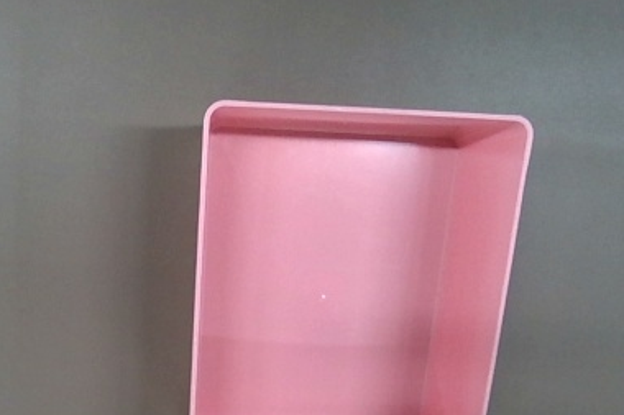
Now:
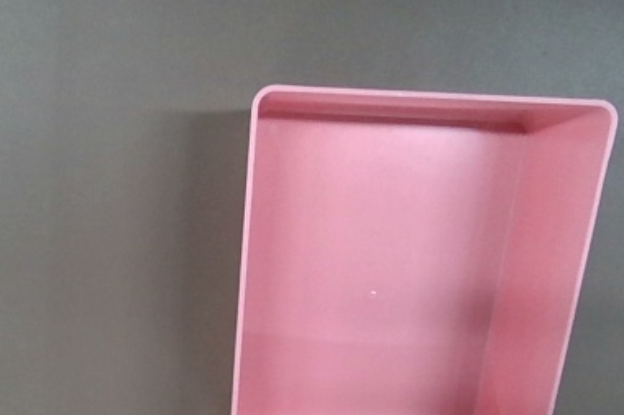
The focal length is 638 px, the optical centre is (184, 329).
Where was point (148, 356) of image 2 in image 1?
[111, 360]
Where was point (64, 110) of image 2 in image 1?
[28, 125]
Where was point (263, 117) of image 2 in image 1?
[215, 132]
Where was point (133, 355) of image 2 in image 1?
[96, 359]
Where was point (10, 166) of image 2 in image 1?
out of view
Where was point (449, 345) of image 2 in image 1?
[395, 345]
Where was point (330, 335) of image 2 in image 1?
[284, 337]
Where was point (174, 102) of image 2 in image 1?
[133, 118]
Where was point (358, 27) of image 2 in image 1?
[302, 50]
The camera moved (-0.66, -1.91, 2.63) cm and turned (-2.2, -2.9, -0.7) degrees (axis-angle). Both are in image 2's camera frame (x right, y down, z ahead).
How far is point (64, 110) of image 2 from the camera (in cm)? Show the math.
In image 1: (28, 125)
Lens distortion: small
With the camera's turn undone = (28, 125) rotated by (2.2, 2.9, 0.7) degrees = (63, 98)
Disparity in y = 98 − 110 = -12 px
Pixels from centre = 98 − 329 = -231 px
Depth = (focal length × move down − pixels from centre × move ahead) / disparity = (638 × (-1.91) − (-231) × 2.63) / (-12) = (-1218.58 − (-607.53)) / (-12) = -611.05 / (-12) = 50.9 cm
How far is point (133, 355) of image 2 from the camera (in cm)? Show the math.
In image 1: (96, 359)
Lens distortion: small
With the camera's turn undone = (96, 359) rotated by (2.2, 2.9, 0.7) degrees = (129, 334)
Disparity in y = 334 − 355 = -21 px
Pixels from centre = 334 − 329 = 5 px
Depth = (focal length × move down − pixels from centre × move ahead) / disparity = (638 × (-1.91) − 5 × 2.63) / (-21) = (-1218.58 − 13.15) / (-21) = -1231.73 / (-21) = 58.7 cm
